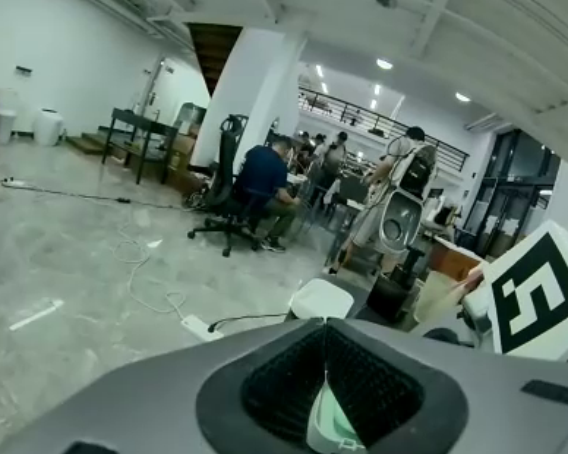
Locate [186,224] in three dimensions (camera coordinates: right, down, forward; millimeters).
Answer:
(-997, -14, 2235)

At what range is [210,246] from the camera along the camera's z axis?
6.543 ft

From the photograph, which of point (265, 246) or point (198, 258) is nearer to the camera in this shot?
point (198, 258)

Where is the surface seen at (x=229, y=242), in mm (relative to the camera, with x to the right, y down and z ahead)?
(-502, 142, 2037)

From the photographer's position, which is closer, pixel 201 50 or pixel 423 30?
pixel 423 30

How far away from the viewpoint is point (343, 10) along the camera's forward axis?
1.847 m

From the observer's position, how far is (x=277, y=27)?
2332 mm

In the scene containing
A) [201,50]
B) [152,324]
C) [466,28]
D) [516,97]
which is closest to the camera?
[152,324]

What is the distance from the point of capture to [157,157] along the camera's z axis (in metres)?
3.007

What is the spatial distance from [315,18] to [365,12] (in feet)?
2.427

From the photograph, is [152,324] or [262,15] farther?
[262,15]

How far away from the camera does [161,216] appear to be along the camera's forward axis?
219.6cm

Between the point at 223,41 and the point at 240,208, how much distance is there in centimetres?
340.2

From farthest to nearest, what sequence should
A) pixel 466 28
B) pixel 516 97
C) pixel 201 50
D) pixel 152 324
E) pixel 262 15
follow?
pixel 201 50, pixel 262 15, pixel 516 97, pixel 466 28, pixel 152 324

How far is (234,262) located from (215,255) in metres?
0.173

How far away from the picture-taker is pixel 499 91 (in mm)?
1642

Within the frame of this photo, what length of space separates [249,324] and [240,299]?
227 mm

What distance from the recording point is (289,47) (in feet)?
7.654

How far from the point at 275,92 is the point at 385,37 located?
5.080ft

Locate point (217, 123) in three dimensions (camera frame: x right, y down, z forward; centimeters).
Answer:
(-103.3, -151.9, 311.0)

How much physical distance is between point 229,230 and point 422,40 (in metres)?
2.819

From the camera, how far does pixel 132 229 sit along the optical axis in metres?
1.747

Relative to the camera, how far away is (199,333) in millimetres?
1075
